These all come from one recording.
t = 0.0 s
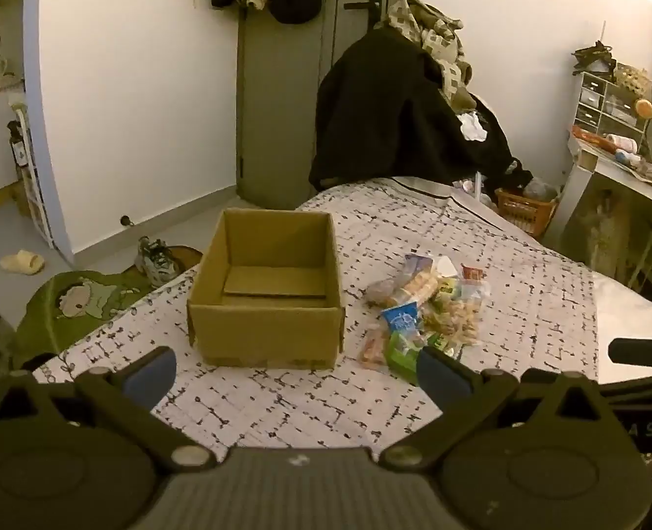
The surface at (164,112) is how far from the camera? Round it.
approximately 50 inches

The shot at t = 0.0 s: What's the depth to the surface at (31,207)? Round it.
approximately 50 inches

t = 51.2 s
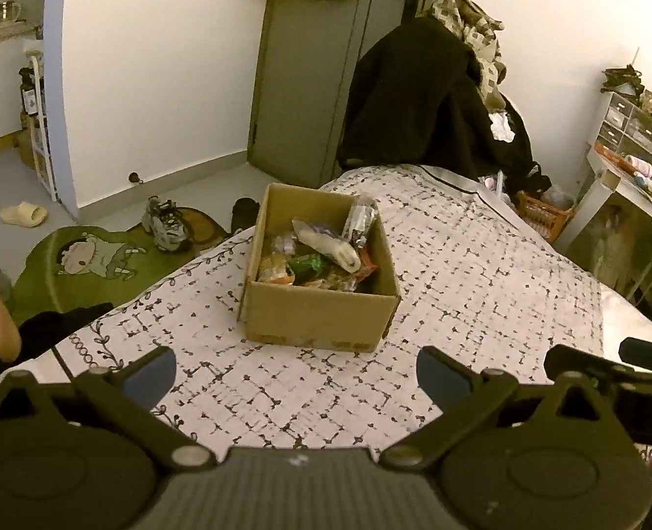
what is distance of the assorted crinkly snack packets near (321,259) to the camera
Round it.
approximately 17 inches

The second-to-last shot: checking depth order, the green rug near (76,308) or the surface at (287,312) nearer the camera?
the surface at (287,312)

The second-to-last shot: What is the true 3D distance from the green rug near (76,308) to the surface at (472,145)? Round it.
approximately 51 inches

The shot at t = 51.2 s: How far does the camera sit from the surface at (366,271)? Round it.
approximately 17 inches

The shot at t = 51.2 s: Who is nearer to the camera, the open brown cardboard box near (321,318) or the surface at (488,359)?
the open brown cardboard box near (321,318)

